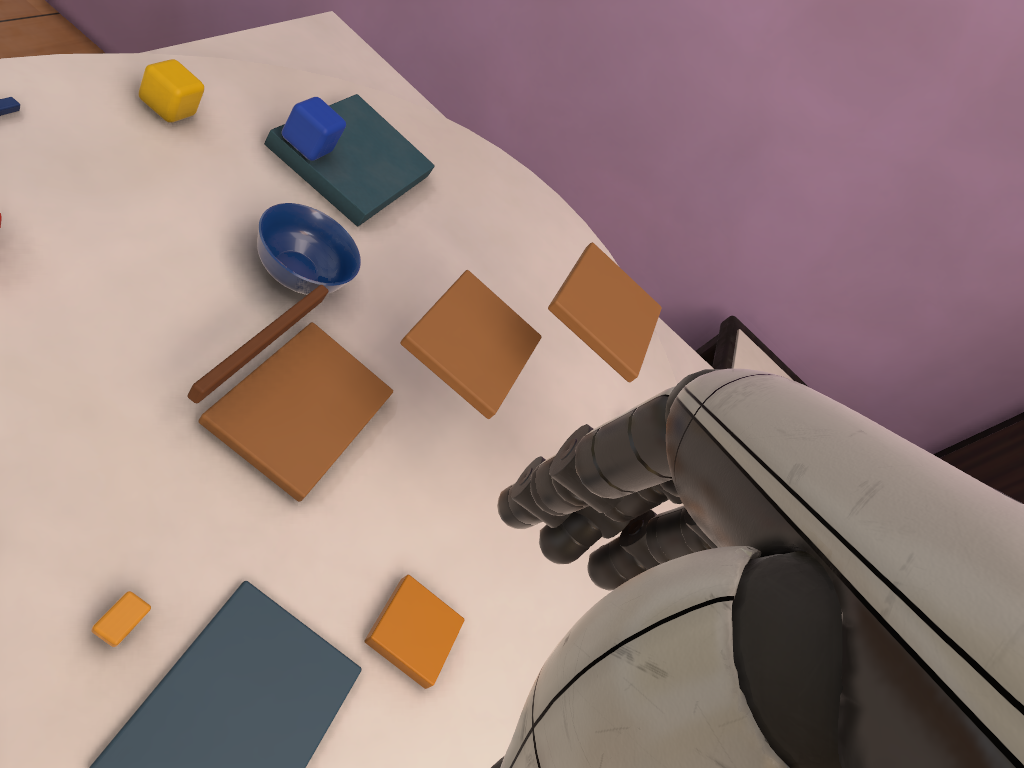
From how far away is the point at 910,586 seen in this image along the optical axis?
8.2cm

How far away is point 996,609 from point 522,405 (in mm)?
830

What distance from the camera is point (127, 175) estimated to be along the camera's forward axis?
0.717 m

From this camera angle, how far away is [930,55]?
125.0 centimetres

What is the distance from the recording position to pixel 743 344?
4.966ft

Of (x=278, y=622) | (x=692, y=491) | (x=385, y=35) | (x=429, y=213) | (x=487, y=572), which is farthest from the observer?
(x=385, y=35)

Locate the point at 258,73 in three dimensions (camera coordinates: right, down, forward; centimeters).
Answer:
(-36.3, -44.4, 94.8)

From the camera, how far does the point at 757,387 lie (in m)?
0.142

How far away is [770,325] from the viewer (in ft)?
5.422

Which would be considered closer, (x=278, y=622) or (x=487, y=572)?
(x=278, y=622)

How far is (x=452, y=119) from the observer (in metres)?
1.634

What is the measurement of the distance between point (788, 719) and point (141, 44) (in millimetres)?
2242

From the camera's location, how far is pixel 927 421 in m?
1.654

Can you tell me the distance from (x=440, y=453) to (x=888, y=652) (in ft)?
2.308

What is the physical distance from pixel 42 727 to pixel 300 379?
0.352m

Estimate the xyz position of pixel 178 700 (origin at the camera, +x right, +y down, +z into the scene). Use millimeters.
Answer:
(-243, 231, 483)

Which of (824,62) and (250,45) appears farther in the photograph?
(824,62)

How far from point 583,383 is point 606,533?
0.748 meters

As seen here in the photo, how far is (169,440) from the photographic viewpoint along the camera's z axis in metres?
0.590

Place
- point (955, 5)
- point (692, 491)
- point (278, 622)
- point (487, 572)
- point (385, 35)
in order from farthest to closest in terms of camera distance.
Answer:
1. point (385, 35)
2. point (955, 5)
3. point (487, 572)
4. point (278, 622)
5. point (692, 491)

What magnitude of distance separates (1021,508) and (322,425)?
640mm

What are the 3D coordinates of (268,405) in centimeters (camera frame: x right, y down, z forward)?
(-23.8, 2.1, 64.8)

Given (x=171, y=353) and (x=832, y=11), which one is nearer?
(x=171, y=353)
